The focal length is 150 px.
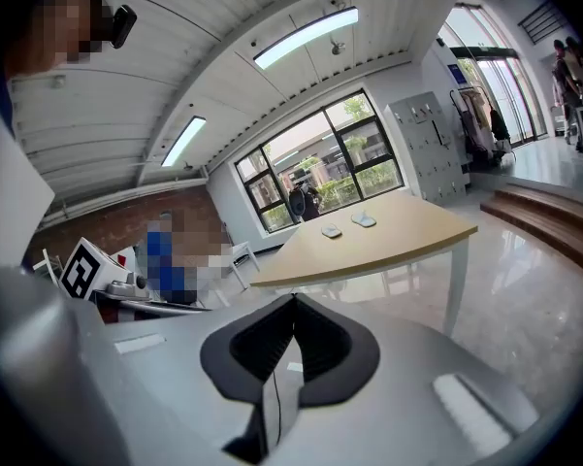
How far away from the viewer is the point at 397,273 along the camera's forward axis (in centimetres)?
116.6

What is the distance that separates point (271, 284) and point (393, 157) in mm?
3078

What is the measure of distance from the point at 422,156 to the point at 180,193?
4.924 metres

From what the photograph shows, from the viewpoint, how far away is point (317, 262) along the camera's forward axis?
620mm

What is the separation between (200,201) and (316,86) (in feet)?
12.298

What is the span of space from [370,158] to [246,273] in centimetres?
349.4

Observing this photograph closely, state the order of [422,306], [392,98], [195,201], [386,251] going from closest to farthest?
1. [386,251]
2. [422,306]
3. [392,98]
4. [195,201]

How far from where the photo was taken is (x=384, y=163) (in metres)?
2.372

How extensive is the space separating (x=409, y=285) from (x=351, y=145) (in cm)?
265.9

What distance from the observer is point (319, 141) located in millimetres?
2649

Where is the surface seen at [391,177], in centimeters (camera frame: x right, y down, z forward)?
(201.3, -110.2, 243.0)

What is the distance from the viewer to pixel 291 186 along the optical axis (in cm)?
326.8

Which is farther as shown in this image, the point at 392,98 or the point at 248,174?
the point at 248,174

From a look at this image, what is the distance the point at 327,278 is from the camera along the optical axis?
53.4 cm

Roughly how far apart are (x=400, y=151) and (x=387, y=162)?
0.459 m

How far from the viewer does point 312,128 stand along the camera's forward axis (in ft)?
8.454

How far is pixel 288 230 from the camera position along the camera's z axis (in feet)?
11.135

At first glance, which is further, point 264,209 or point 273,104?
point 264,209

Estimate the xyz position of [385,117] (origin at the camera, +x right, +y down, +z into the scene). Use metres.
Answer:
(1.591, -1.932, 1.749)

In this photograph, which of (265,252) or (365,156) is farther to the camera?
(265,252)

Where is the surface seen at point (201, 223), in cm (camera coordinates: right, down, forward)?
(-230.5, -20.7, 339.8)

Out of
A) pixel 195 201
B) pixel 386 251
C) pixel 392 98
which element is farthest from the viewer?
pixel 195 201

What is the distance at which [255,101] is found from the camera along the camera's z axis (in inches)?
73.72
